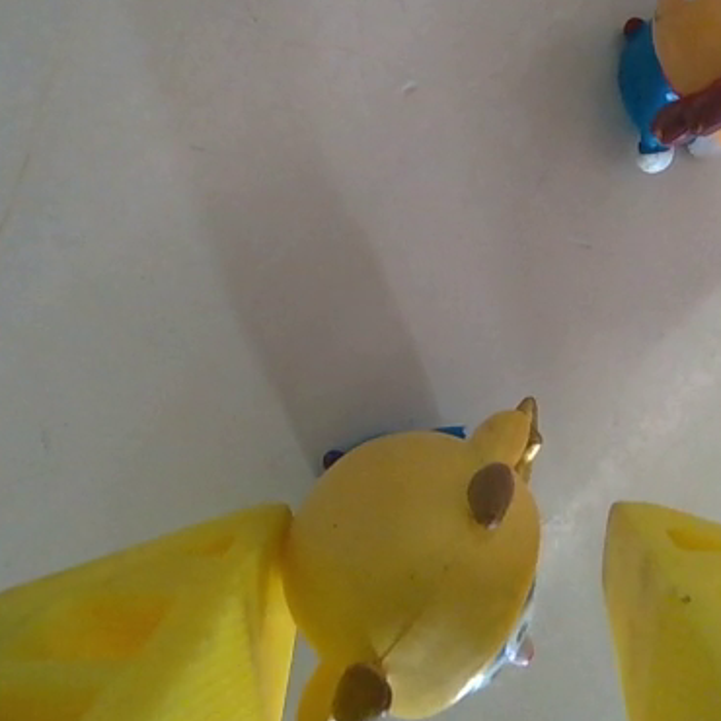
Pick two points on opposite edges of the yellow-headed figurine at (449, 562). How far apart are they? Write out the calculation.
Physical size ≈ 2.7 cm
Edges: (285, 562), (538, 562)
Apparent size = 538 - 285 = 253 px
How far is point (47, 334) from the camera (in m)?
0.104
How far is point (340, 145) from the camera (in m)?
0.111
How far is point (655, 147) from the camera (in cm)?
11.1
